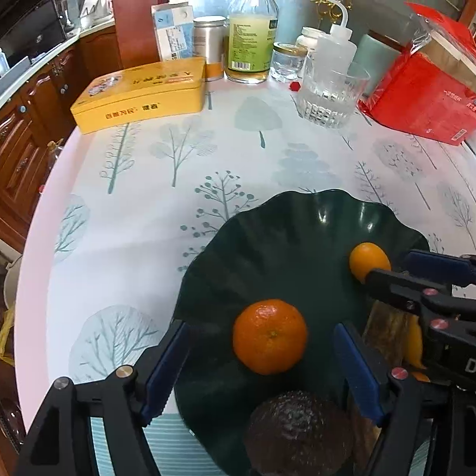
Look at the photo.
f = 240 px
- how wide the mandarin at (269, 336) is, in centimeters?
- 4.5 cm.
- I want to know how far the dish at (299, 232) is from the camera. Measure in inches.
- 7.2 in.
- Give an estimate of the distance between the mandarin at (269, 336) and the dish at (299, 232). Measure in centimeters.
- 8.9 cm.
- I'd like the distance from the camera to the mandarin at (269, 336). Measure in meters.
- 0.128 m.
